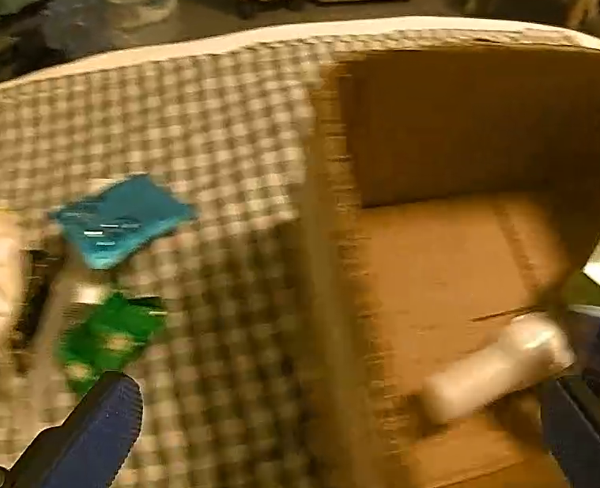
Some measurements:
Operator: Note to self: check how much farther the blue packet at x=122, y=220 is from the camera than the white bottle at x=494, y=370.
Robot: roughly 73 mm
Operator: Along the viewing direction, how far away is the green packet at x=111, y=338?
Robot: roughly 289 mm
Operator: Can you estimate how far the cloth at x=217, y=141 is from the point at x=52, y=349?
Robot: roughly 212 mm
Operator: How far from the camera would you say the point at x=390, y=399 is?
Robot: roughly 151 mm
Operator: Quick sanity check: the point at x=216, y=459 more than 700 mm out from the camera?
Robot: no
